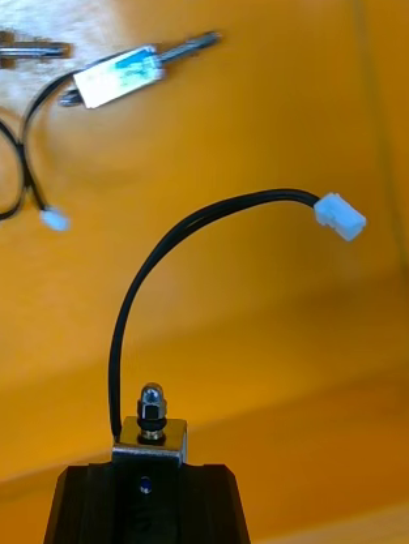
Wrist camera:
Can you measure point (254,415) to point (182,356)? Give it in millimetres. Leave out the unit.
49
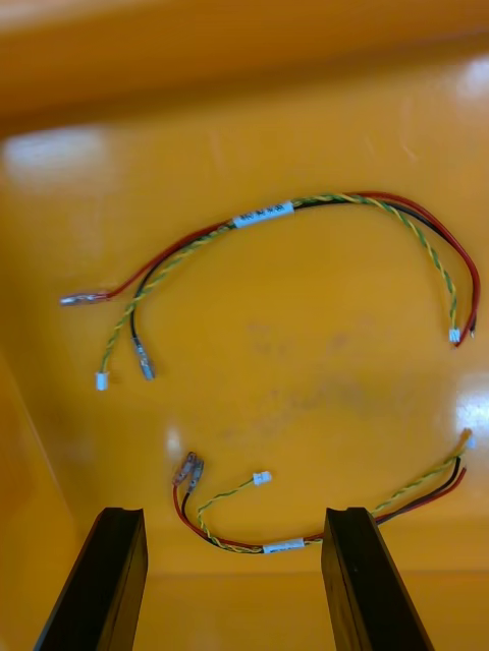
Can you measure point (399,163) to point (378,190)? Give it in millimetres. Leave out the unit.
12
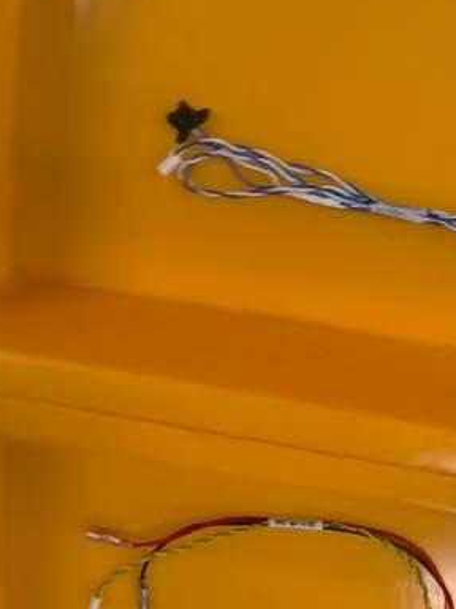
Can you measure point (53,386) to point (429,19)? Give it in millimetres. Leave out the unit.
169
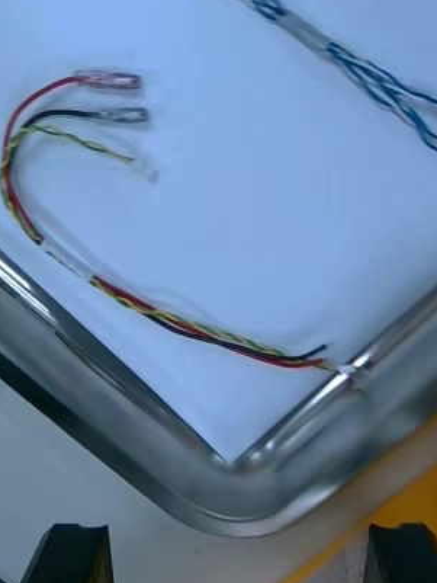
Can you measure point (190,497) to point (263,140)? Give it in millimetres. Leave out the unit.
142
